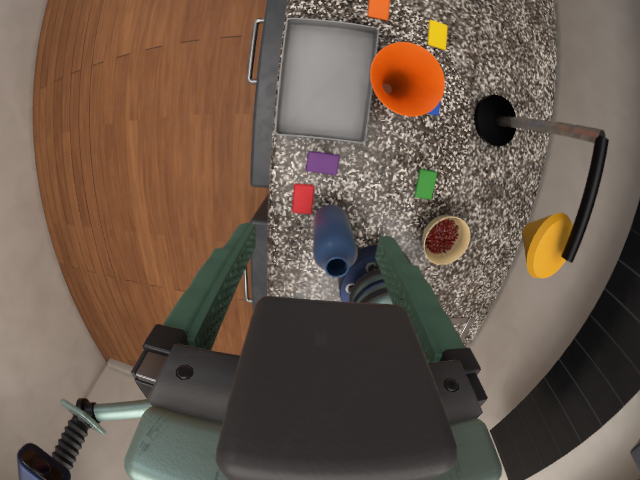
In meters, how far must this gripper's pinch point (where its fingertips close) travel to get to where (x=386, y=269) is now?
0.049

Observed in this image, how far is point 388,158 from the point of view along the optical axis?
18.33 inches

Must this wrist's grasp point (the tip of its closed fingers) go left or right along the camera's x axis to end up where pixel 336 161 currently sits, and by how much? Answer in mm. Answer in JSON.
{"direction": "right", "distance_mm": 32}

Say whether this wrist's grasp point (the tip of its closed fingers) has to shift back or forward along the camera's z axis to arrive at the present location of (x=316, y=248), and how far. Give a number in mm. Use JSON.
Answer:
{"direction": "forward", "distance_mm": 215}

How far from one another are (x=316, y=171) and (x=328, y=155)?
0.037m

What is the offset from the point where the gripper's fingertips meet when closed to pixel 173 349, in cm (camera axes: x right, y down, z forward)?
(-3.6, 2.8, -11.2)

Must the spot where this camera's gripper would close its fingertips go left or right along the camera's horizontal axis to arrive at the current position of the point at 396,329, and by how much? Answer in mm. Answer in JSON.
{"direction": "right", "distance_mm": 16}

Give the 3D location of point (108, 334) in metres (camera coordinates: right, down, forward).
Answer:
(-2.349, 1.050, 2.068)

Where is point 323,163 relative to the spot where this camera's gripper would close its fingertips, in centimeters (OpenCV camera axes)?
(0.8, -14.1, 29.4)

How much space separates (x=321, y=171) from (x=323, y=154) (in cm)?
3.2

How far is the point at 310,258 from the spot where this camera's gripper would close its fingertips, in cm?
39.1

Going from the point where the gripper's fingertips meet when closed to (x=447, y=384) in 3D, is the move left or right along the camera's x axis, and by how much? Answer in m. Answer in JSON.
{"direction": "right", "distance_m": 0.035}

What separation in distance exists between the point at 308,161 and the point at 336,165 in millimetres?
52

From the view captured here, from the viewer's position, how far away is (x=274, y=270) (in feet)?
1.871

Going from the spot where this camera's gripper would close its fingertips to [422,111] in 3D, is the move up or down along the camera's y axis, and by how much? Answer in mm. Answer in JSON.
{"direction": "up", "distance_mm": 181}

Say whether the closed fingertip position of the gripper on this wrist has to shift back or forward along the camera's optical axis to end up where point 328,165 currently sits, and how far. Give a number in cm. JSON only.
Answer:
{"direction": "forward", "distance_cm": 29.6}

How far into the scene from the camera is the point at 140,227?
1533 mm

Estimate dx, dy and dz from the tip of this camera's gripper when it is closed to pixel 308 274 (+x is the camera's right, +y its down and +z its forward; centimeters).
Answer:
(-2.4, 7.6, 40.7)

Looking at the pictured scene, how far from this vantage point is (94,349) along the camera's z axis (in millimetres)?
2147

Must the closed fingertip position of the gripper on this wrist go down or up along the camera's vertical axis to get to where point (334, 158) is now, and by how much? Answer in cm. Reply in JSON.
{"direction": "up", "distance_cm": 15.0}
